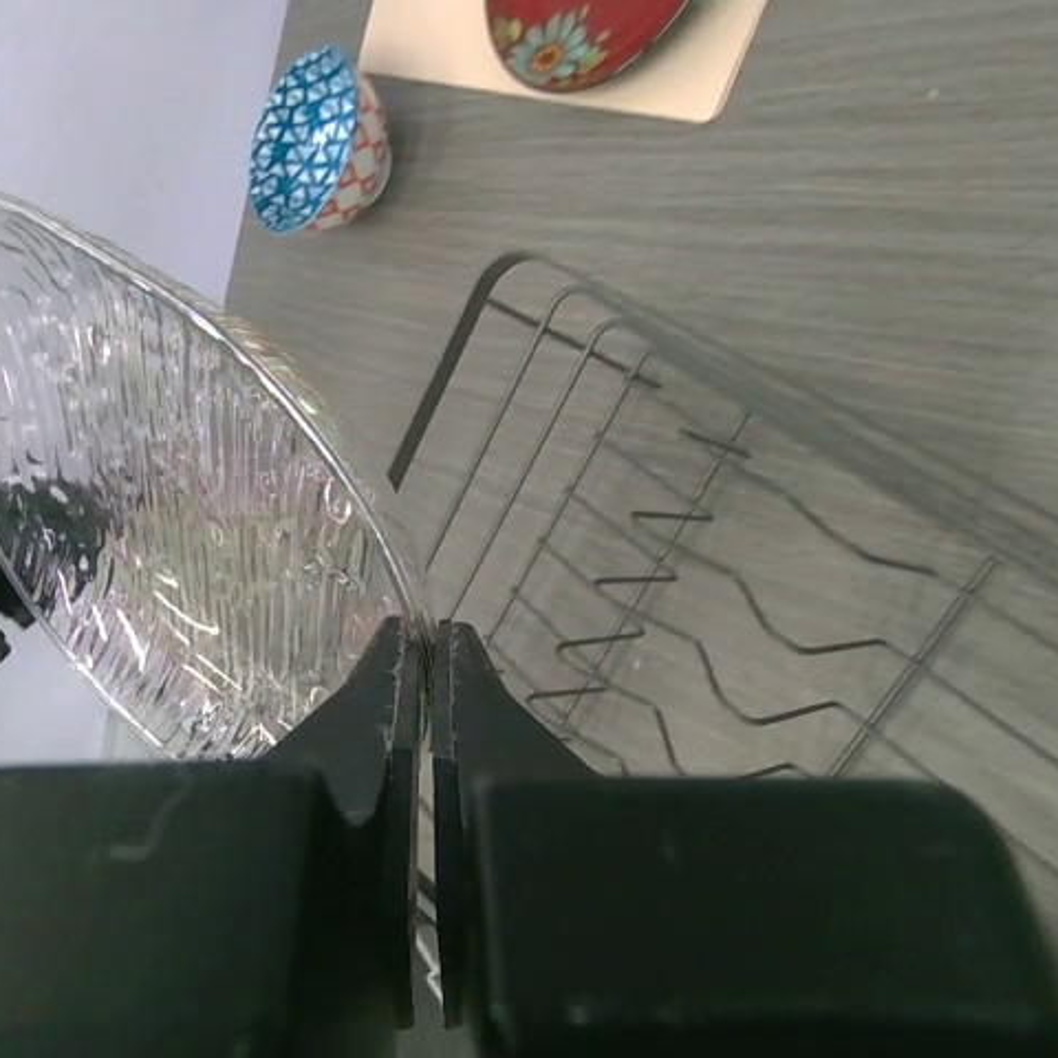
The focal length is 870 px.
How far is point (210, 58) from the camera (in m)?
0.67
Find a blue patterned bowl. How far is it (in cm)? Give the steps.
Pixel: (320, 155)
Opposite edges: (319, 49), (319, 230)
Apparent size = 230 - 49 = 181 px
Real size: about 11.8 cm
Distance = focal length * real size / apparent size = 870 * 11.8 / 181 = 56.7 cm
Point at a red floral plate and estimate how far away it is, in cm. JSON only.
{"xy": [565, 45], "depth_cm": 44.9}
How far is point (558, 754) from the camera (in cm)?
8.5
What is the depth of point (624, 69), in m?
0.43
